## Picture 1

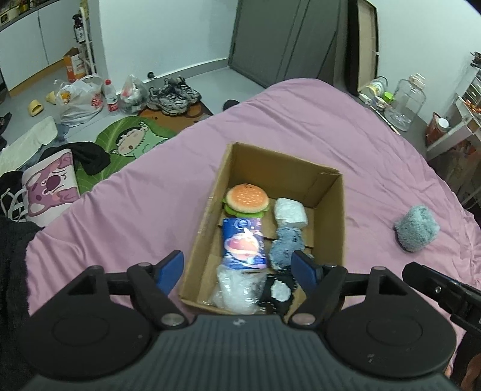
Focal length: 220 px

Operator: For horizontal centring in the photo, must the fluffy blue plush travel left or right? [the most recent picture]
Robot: left
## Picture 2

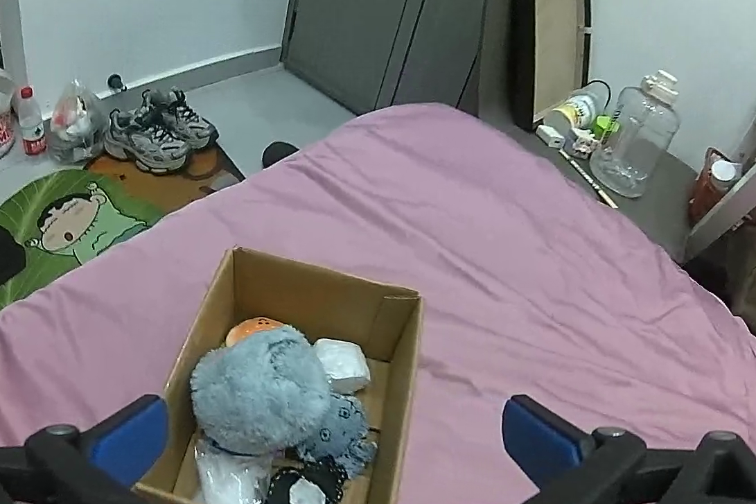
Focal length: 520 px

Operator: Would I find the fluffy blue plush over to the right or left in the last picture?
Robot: left
